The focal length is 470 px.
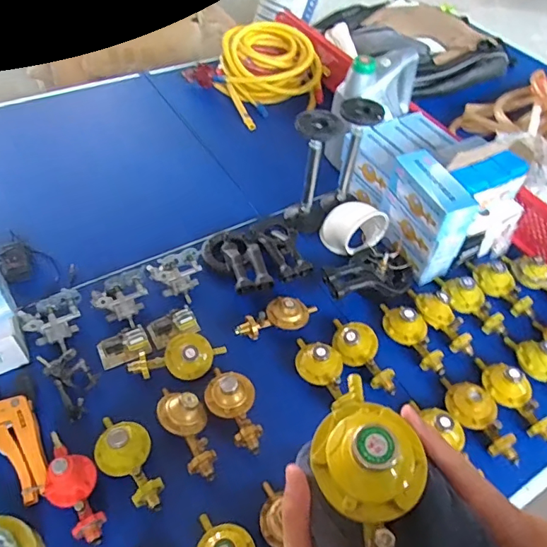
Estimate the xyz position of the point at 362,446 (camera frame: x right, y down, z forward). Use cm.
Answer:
(6.1, 11.9, 32.7)

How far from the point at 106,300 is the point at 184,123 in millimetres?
749

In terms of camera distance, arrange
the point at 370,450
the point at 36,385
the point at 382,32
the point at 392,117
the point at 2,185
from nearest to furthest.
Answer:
the point at 370,450 < the point at 36,385 < the point at 392,117 < the point at 2,185 < the point at 382,32

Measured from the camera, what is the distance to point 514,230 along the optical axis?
1099 millimetres

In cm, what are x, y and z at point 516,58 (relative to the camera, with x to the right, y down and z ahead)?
(90.9, -80.3, 177.3)

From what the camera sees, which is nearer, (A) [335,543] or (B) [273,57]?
(A) [335,543]

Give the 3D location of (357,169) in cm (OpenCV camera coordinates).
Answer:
(20.3, -25.3, 115.4)

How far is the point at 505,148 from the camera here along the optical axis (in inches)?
39.52

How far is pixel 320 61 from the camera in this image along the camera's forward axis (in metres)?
1.555

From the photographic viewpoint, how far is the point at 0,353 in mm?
833

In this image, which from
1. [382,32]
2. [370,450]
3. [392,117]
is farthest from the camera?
[382,32]

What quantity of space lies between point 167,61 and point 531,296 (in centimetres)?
233.8

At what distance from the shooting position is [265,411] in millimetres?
901

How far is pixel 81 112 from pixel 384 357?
122.3cm

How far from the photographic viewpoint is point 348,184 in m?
1.196

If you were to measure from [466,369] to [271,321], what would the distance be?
0.388 m

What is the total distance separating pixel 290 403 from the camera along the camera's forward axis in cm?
92.1

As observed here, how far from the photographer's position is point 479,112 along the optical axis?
4.628ft

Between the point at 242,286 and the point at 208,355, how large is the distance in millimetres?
155

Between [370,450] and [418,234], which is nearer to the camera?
[370,450]

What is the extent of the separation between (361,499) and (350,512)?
1.2 centimetres

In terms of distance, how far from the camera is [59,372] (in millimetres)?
827

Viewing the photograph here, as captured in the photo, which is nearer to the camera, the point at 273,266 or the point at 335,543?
the point at 335,543
